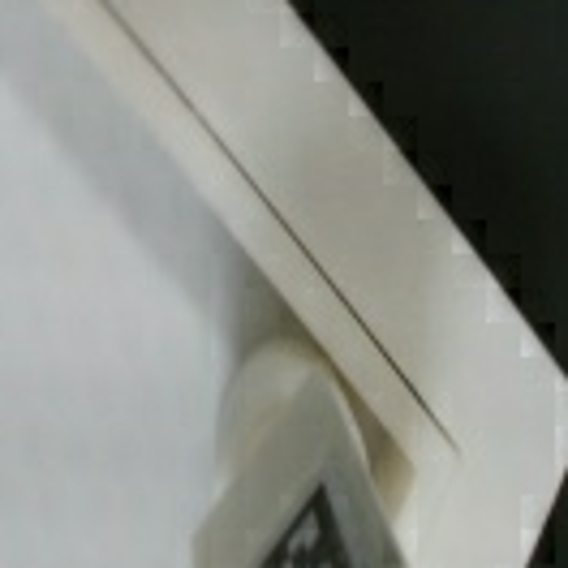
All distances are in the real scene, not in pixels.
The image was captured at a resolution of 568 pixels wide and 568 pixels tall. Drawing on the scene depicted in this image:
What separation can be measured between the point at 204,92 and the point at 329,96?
0.02 metres

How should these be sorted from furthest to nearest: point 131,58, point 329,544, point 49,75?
point 49,75
point 131,58
point 329,544

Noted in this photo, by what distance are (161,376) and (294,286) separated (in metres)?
0.04

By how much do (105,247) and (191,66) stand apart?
1.50 inches

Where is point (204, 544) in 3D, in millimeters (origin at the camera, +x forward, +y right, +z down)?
(121, -14, 26)

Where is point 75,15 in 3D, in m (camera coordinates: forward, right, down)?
(0.129, -0.038, -0.028)

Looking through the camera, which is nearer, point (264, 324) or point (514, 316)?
point (514, 316)

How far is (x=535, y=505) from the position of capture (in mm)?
140

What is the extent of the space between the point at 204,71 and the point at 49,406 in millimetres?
60

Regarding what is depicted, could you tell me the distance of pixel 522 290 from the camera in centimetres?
16.6

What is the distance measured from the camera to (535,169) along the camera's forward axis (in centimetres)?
16.5

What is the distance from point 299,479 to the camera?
4.31 inches

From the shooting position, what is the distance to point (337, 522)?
95mm

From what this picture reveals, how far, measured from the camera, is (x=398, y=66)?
162 mm

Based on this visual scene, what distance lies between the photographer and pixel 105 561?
16.0 centimetres

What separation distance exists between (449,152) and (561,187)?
0.03 metres

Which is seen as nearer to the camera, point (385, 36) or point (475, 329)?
point (475, 329)

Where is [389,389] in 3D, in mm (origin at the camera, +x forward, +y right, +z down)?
(136, 21, 12)

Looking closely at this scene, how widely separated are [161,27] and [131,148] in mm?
28

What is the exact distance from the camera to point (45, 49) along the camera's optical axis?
0.15 m

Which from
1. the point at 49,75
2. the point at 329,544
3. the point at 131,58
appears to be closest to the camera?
the point at 329,544

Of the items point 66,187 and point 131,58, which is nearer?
point 131,58

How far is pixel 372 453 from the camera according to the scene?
14.2 cm
